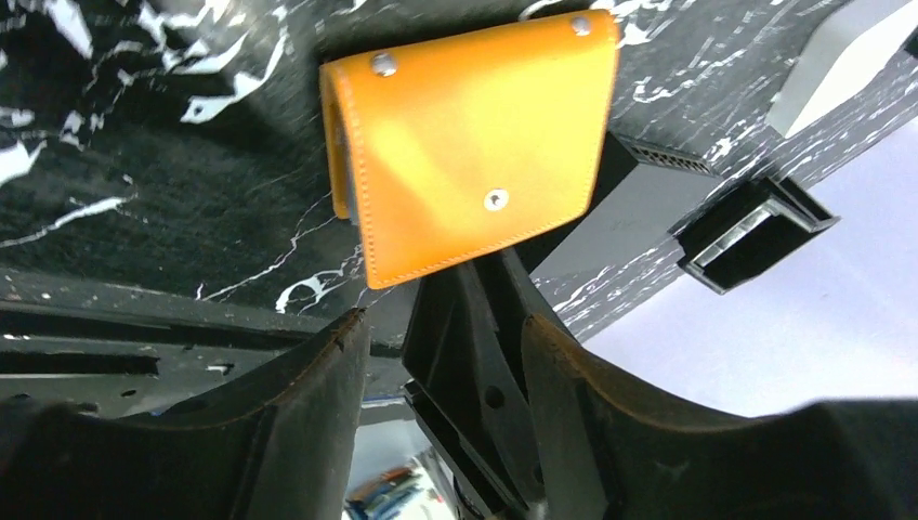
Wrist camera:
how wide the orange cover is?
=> 103 millimeters
